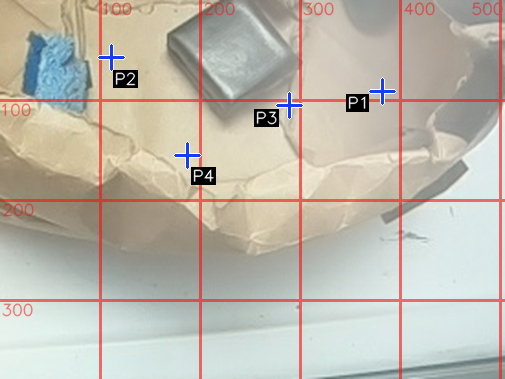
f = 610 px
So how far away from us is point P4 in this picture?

I'd estimate 30.8 centimeters.

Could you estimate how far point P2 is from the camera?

The depth is 30.8 centimeters.

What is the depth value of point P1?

That's 32.9 centimeters.

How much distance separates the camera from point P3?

About 32.7 centimeters from the camera.

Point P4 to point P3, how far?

Somewhere around 5.9 centimeters.

